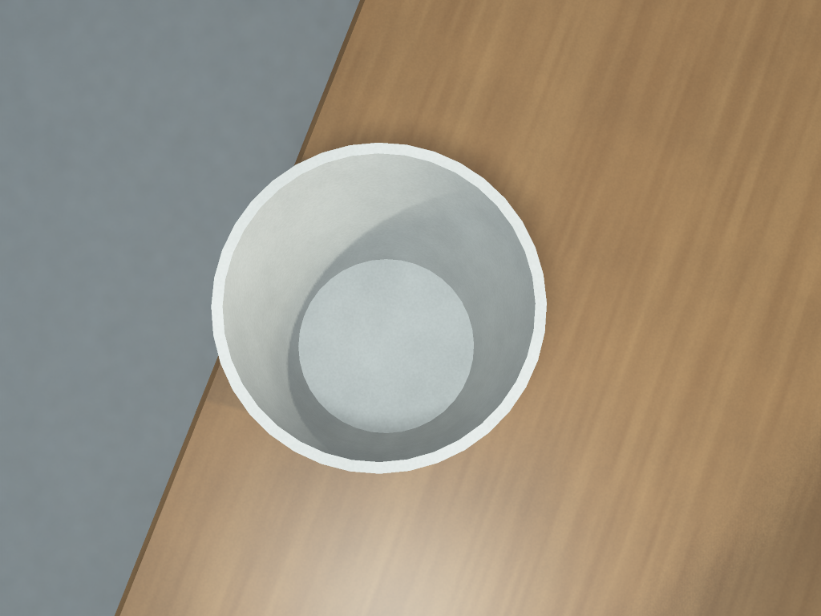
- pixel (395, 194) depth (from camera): 0.398 m
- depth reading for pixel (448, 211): 0.397 m
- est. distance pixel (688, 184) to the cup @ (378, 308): 0.110 m
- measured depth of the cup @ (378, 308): 0.445 m
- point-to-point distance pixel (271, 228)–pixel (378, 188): 0.034 m
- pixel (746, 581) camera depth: 0.434 m
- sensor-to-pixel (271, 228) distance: 0.385 m
